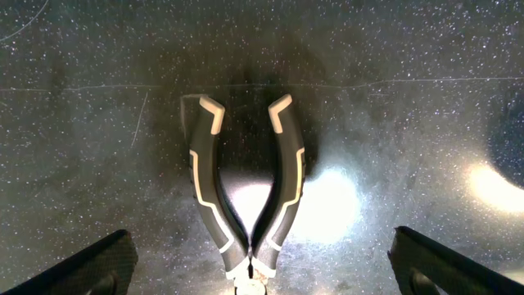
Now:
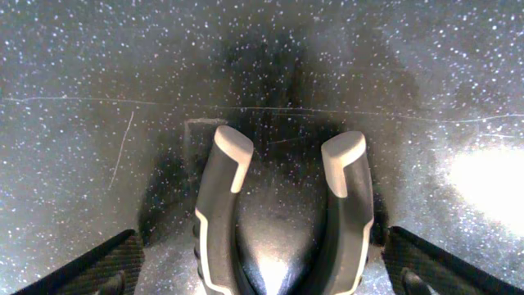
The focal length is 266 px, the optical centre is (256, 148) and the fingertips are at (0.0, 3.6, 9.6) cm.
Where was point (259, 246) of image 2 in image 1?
[235, 182]
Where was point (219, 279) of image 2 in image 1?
[208, 197]
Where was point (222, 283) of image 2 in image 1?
[209, 200]
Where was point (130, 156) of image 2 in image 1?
[145, 123]
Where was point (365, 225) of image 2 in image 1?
[297, 151]
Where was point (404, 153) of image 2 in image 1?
[323, 110]
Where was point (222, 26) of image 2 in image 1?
[201, 36]
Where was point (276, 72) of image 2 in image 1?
[235, 62]
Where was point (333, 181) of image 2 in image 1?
[273, 124]
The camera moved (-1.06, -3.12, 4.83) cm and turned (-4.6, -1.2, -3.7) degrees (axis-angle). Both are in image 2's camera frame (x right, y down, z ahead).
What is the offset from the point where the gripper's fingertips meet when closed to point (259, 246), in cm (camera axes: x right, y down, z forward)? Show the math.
In image 1: (235, 182)
Lens distortion: small
Corrected for the turn = (235, 182) rotated by (4.6, 1.2, 3.7) degrees = (239, 159)
Shift in y = 159 - 246 = -87 px
Pixels from centre = 159 - 148 = 11 px
Depth = (focal length * move down - pixels from centre * move ahead) / shift = (266 * (-3.12) - 11 * 4.83) / (-87) = (-829.92 - 53.13) / (-87) = -883.05 / (-87) = 10.2 cm
Right of the camera = (x - centre x) * depth / focal length = (259 - 256) * 10.2 / 266 = 0.1 cm
Down from the camera = (y - centre y) * depth / focal length = (246 - 148) * 10.2 / 266 = 3.8 cm
Offset = (right, down, depth) - fingertips = (0.1, 3.8, 10.2) - (0.0, 3.6, 9.6) = (0.1, 0.2, 0.6) cm
Would the fingertips close on that exact spot? yes
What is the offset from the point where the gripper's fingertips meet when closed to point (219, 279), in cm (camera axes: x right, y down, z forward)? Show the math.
In image 1: (208, 197)
Lens distortion: small
Corrected for the turn = (208, 197) rotated by (4.6, 1.2, 3.7) degrees = (212, 172)
Shift in y = 172 - 279 = -107 px
Pixels from centre = 172 - 148 = 24 px
Depth = (focal length * move down - pixels from centre * move ahead) / shift = (266 * (-3.12) - 24 * 4.83) / (-107) = (-829.92 - 115.92) / (-107) = -945.84 / (-107) = 8.8 cm
Right of the camera = (x - centre x) * depth / focal length = (219 - 256) * 8.8 / 266 = -1.2 cm
Down from the camera = (y - centre y) * depth / focal length = (279 - 148) * 8.8 / 266 = 4.3 cm
Offset = (right, down, depth) - fingertips = (-1.2, 4.3, 8.8) - (0.0, 3.6, 9.6) = (-1.2, 0.7, -0.8) cm
Would the fingertips close on that exact spot? yes
